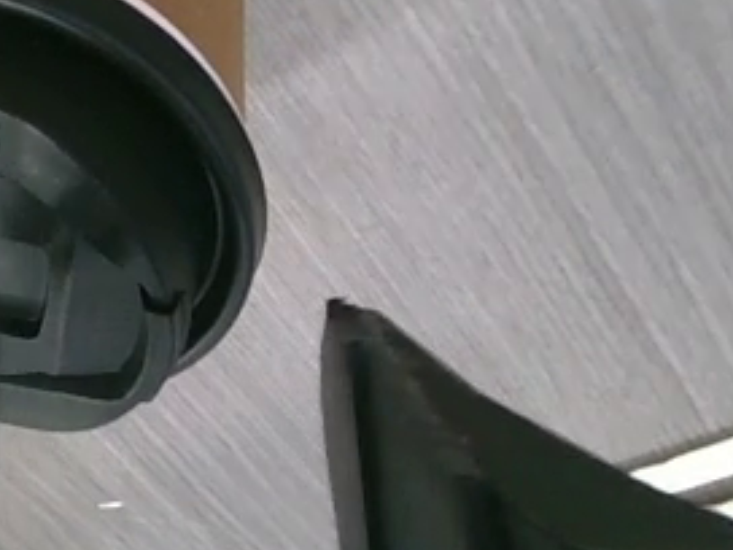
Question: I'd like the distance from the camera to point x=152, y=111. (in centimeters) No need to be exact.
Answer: 14 centimeters

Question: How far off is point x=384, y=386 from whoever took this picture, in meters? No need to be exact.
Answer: 0.12 meters

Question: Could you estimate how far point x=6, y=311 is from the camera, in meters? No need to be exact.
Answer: 0.16 meters

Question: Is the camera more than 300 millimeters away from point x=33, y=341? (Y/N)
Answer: N

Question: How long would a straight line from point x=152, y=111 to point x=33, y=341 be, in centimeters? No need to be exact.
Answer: 4 centimeters

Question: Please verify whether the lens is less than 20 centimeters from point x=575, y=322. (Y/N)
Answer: N

